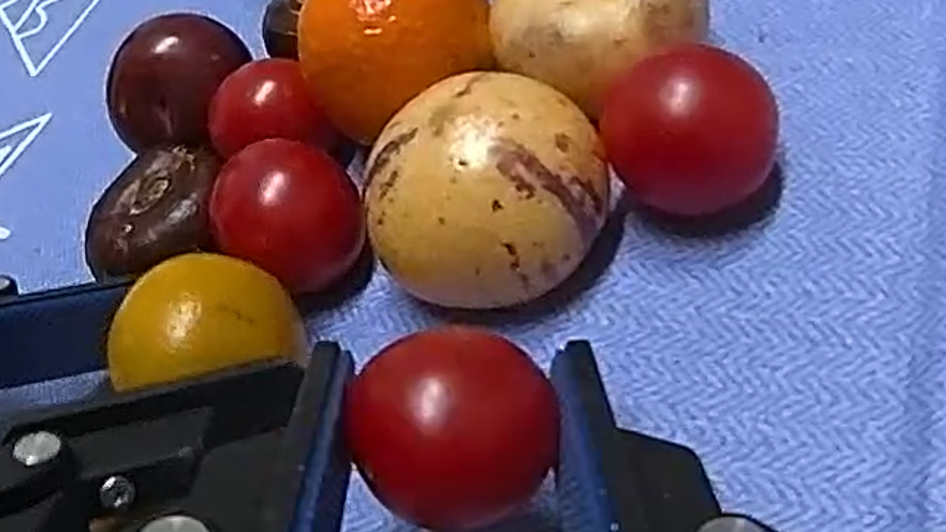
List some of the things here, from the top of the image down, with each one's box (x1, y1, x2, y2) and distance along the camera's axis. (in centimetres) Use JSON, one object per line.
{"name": "brown chestnut", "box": [106, 13, 249, 152], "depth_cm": 21.5}
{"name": "yellow speckled round fruit", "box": [107, 254, 308, 391], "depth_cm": 14.8}

